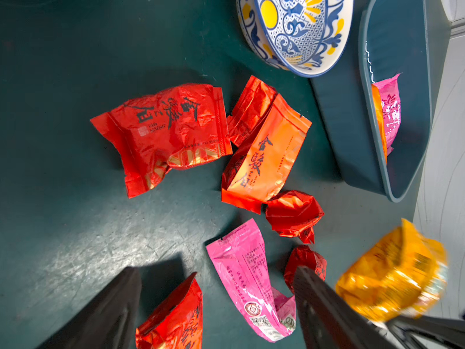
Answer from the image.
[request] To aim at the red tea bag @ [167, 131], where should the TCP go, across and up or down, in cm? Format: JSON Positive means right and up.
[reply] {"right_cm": -3.4, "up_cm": 5.1}
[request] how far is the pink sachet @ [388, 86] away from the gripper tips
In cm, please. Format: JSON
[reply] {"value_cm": 32.9}
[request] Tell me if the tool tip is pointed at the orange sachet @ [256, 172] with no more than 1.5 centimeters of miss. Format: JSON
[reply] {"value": false}
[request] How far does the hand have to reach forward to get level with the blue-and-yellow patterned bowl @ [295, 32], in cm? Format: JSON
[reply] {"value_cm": 16.7}
